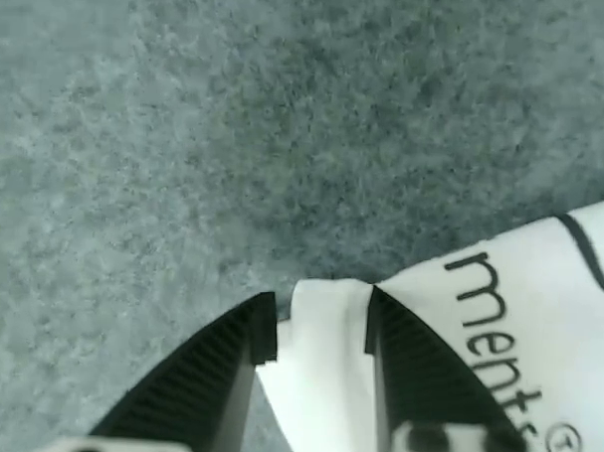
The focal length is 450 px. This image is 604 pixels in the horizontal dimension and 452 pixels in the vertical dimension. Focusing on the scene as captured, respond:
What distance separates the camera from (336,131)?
0.140m

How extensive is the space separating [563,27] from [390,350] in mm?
106

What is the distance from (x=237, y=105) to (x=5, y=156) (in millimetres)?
75

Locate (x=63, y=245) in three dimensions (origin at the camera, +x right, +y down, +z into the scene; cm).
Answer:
(-7.8, 0.7, 14.9)

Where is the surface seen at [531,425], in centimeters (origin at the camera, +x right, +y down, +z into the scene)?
(6.8, 5.9, 13.5)

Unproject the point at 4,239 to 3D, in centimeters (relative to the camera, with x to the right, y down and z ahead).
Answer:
(-9.7, 0.5, 14.8)

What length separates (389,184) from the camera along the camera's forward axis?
0.144 m

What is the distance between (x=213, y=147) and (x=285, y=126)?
0.023m

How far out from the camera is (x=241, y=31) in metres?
0.133

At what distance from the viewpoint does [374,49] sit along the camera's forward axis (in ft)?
0.439

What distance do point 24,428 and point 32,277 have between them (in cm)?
6.1

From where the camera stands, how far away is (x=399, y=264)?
0.496 ft

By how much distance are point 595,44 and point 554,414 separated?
0.358 feet

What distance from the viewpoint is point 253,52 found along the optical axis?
0.440 feet

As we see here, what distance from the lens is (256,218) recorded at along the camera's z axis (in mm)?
147

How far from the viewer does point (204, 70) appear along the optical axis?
0.135 m

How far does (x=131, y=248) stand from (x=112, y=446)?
85mm

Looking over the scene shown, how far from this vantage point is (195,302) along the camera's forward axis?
6.06 inches
